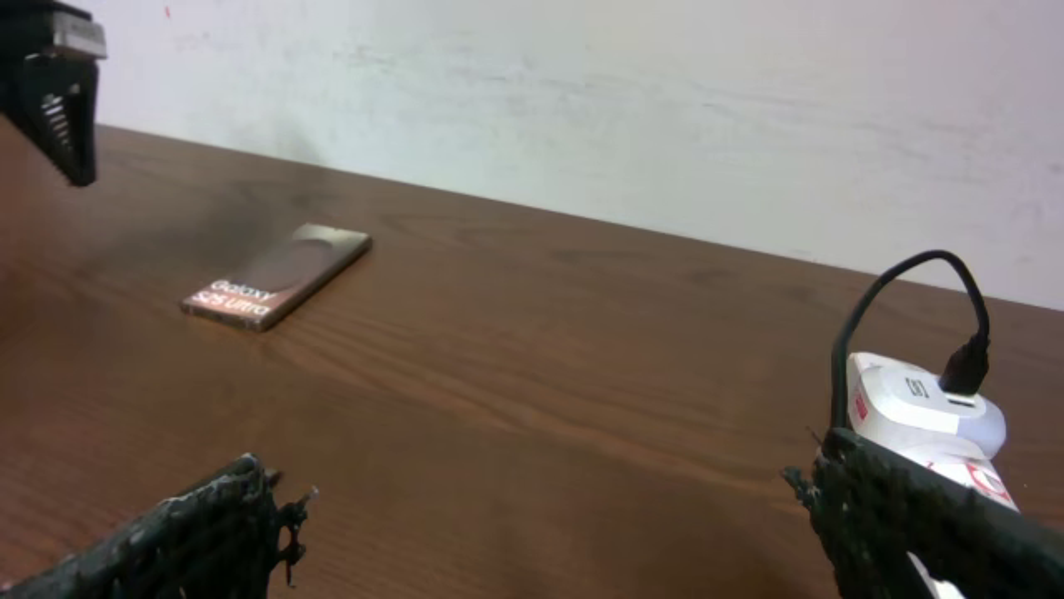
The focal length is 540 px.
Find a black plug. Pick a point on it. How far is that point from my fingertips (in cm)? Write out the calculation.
Where the fingertips would meet: pixel (525, 495), depth ~ 9.5 cm
Black plug: pixel (961, 376), depth ~ 29.6 cm
Forward = object depth - fingertip depth = 29.6 - 9.5 = 20.1 cm
Right of the fingertips ~ 24.1 cm
Down from the fingertips ~ 1.0 cm
Total distance = sqrt(forward**2 + right**2 + down**2) = sqrt(20.1**2 + 24.1**2 + 1.0**2) = 31.4 cm
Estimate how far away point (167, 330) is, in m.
0.393
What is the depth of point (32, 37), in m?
0.329
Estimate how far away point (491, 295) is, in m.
0.466
